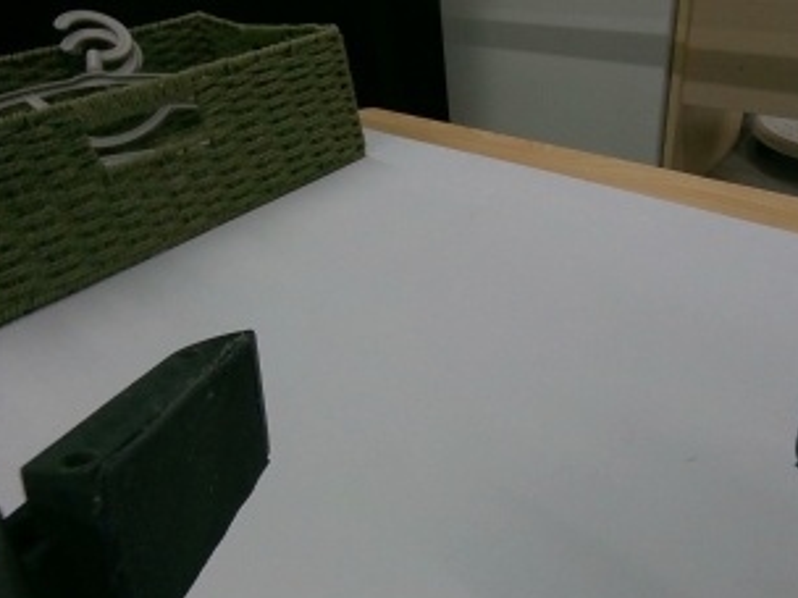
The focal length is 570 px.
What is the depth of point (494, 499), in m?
0.249
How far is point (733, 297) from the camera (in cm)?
34.3
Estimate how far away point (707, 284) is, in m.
0.355
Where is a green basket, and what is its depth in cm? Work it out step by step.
Position in the image: (45, 216)
Opposite edges: (87, 94), (159, 251)
Size in the image = √((159 − 87)² + (251 − 94)²) = 173 px
Actual size ≈ 11.8 cm
Depth = focal length × actual size ÷ size in the image = 570 × 11.8 ÷ 173 = 38.9 cm
